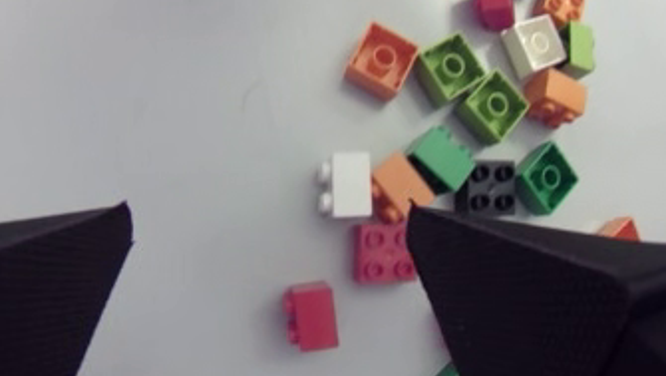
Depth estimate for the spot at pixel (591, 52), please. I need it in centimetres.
roughly 25.0 centimetres
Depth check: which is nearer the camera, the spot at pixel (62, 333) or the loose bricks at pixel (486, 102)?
the spot at pixel (62, 333)
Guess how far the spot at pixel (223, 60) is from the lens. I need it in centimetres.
roughly 25.2 centimetres
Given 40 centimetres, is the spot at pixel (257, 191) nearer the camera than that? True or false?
true
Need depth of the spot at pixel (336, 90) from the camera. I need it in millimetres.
roughly 258 millimetres
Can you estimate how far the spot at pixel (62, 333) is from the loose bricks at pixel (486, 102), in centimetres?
roughly 23.8 centimetres
